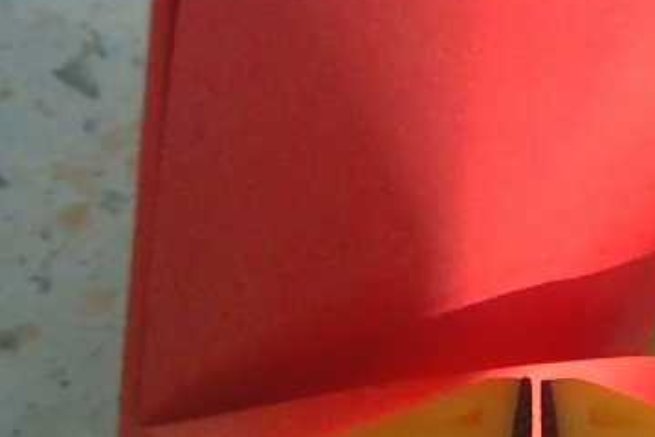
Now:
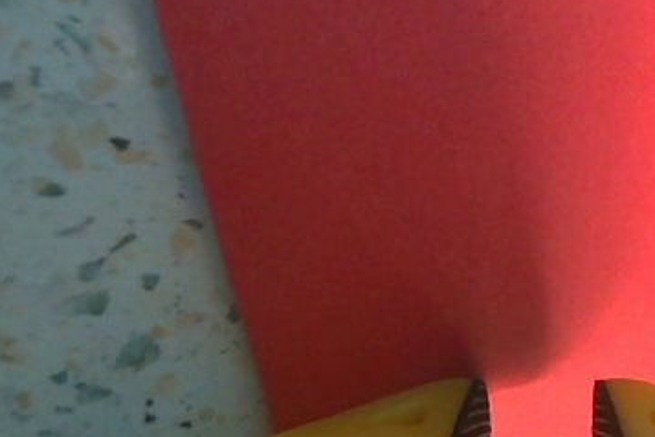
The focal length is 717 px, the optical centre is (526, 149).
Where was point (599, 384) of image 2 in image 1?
on the gripper
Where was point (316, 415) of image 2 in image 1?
on the gripper
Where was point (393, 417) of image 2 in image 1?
on the gripper
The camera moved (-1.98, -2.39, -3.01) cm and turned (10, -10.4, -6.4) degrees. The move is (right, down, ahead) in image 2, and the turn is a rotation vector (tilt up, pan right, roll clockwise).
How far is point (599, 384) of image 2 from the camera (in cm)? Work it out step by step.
Match in image 1: it moves with the camera, so can't triangulate
Depth by eye ~ 8.6 cm
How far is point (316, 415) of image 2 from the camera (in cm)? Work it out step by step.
Match in image 1: it moves with the camera, so can't triangulate
Depth by eye ~ 8.0 cm
